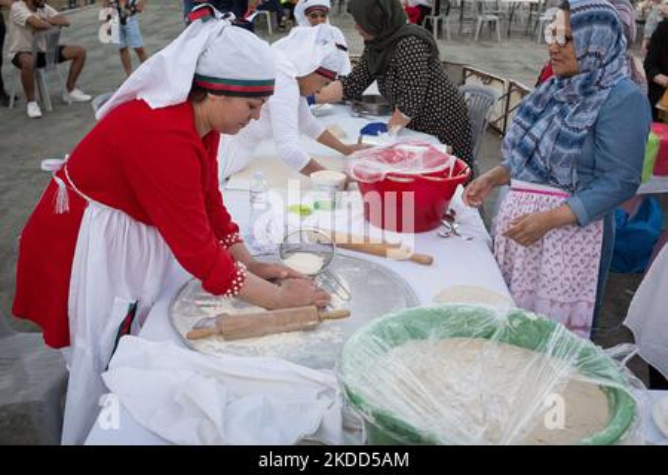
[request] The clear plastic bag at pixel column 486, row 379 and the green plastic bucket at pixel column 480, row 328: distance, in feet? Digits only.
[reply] 0.5
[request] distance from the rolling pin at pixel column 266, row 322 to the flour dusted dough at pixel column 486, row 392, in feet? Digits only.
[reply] 2.2
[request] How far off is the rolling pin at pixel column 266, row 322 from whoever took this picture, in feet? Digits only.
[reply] 7.3
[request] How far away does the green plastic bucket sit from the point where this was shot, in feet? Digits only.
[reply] 6.4
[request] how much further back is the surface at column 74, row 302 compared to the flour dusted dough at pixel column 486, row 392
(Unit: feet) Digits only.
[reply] 2.2
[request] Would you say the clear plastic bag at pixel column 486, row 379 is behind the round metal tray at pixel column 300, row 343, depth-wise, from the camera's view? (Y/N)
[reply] N
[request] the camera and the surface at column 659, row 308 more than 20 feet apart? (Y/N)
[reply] N
